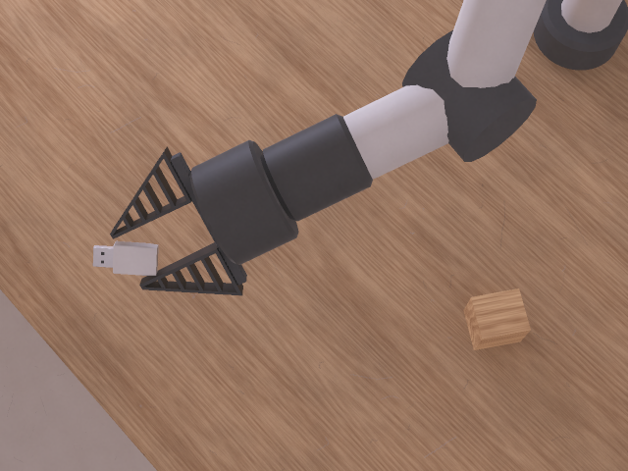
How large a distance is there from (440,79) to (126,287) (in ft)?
0.943

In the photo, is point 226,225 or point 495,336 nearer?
point 226,225

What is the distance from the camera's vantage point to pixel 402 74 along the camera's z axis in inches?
28.90

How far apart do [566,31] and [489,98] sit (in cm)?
24.4

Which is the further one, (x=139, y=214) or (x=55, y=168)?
(x=55, y=168)

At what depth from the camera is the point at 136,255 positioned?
546mm

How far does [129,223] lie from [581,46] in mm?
379

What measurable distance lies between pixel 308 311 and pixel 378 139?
7.37 inches

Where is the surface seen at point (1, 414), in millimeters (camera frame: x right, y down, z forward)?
(-453, 260, 1340)

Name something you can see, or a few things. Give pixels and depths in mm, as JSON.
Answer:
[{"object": "block", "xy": [497, 319], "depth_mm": 630}]

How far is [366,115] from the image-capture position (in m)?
0.522

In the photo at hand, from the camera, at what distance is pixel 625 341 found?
65.8 centimetres

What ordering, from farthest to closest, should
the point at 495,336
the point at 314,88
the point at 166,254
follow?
1. the point at 314,88
2. the point at 166,254
3. the point at 495,336

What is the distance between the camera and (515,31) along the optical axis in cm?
47.9

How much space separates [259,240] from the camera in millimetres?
523

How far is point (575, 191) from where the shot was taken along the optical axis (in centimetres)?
69.9

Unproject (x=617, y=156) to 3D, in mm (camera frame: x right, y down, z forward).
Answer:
(233, -61, 710)

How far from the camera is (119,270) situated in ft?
1.799
